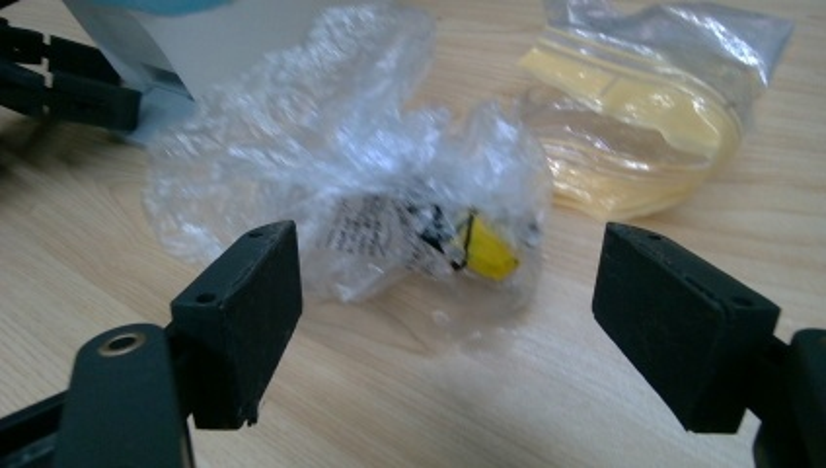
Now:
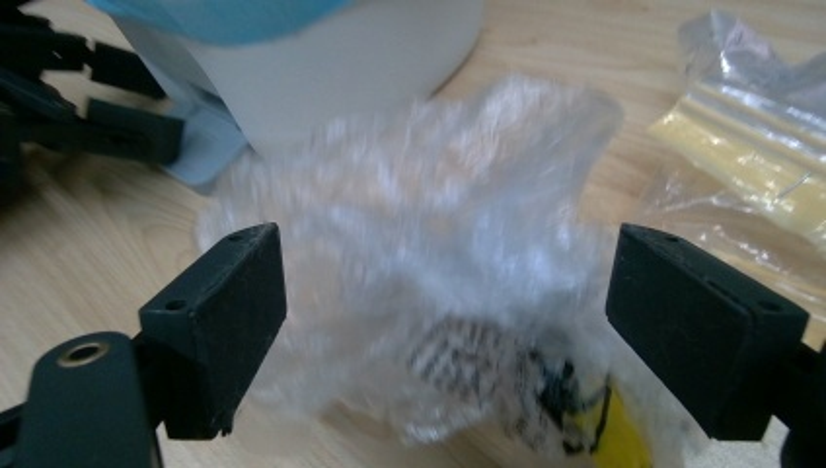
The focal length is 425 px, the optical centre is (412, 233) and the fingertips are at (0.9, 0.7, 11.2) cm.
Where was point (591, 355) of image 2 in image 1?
[453, 199]
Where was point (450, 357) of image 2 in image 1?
[353, 229]
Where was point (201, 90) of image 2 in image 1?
[154, 69]
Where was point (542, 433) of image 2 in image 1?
[431, 259]
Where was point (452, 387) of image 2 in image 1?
[361, 249]
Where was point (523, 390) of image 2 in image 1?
[410, 235]
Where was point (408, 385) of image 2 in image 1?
[333, 260]
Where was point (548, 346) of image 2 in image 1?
[417, 199]
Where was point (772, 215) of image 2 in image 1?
[596, 107]
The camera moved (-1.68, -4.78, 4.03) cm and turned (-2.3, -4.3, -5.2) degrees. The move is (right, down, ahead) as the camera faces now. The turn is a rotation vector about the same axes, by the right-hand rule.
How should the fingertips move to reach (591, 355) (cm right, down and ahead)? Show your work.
Match in image 1: (453, 199)
Lens distortion: small
Corrected for the turn = (453, 199) rotated by (2.3, 4.3, 5.2) degrees = (489, 187)
Disparity in y = 187 - 355 = -168 px
Pixels from centre = 187 - 233 = -46 px
Depth = (focal length × move down - pixels from centre × move ahead) / disparity = (425 × (-4.78) - (-46) × 4.03) / (-168) = (-2031.5 - (-185.38)) / (-168) = -1846.12 / (-168) = 11.0 cm
Right of the camera = (x - centre x) × depth / focal length = (591 - 412) × 11.0 / 425 = 4.6 cm
Down from the camera = (y - centre y) × depth / focal length = (355 - 233) × 11.0 / 425 = 3.2 cm
Offset = (right, down, depth) - fingertips = (4.6, 3.2, 11.0) - (0.9, 0.7, 11.2) = (3.7, 2.5, -0.2) cm
Between the fingers? no
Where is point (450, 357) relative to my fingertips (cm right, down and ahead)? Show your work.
Match in image 1: (353, 229)
Lens distortion: small
Corrected for the turn = (353, 229) rotated by (2.3, 4.3, 5.2) degrees = (387, 208)
Disparity in y = 208 - 357 = -149 px
Pixels from centre = 208 - 233 = -25 px
Depth = (focal length × move down - pixels from centre × move ahead) / disparity = (425 × (-4.78) - (-25) × 4.03) / (-149) = (-2031.5 - (-100.75)) / (-149) = -1930.75 / (-149) = 13.0 cm
Right of the camera = (x - centre x) × depth / focal length = (450 - 412) × 13.0 / 425 = 1.2 cm
Down from the camera = (y - centre y) × depth / focal length = (357 - 233) × 13.0 / 425 = 3.8 cm
Offset = (right, down, depth) - fingertips = (1.2, 3.8, 13.0) - (0.9, 0.7, 11.2) = (0.3, 3.1, 1.8) cm
Between the fingers? no
